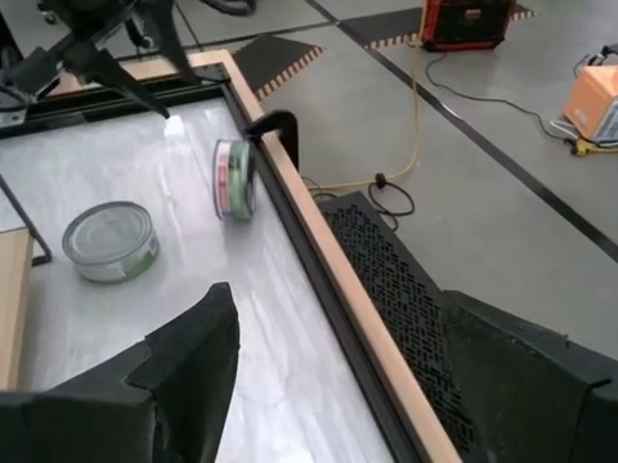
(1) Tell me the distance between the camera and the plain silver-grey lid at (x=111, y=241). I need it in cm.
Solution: 40.3 cm
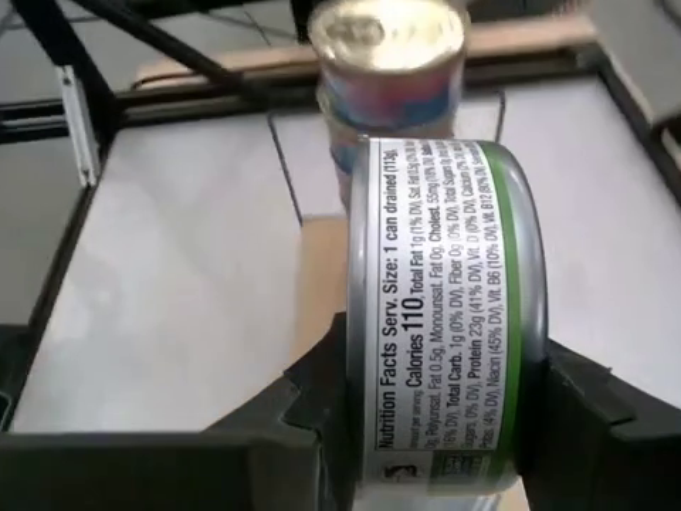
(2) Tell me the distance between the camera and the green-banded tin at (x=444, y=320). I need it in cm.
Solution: 7.5 cm
